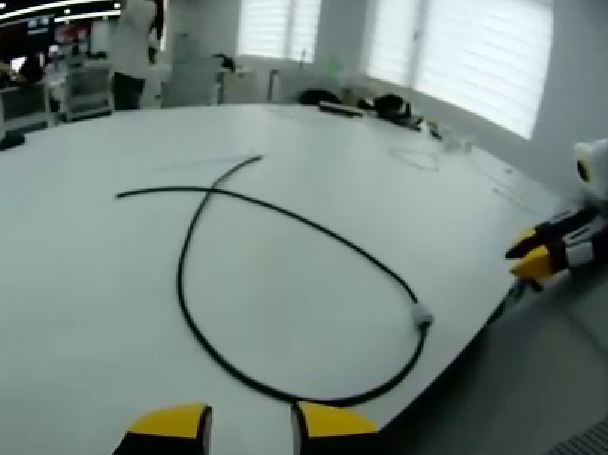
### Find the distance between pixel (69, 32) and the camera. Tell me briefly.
The distance from the camera to pixel (69, 32) is 4.341 m.

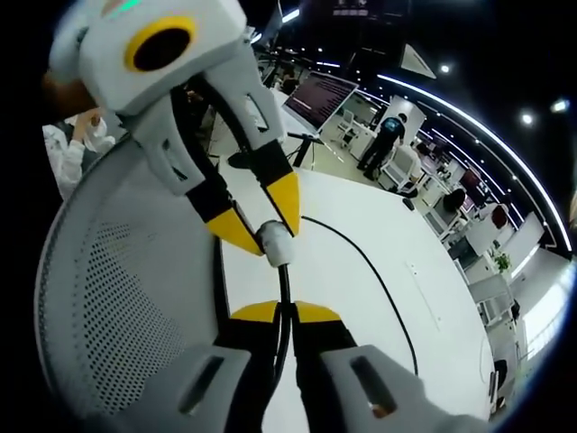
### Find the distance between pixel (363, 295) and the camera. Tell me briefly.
The distance from the camera to pixel (363, 295) is 0.388 m.

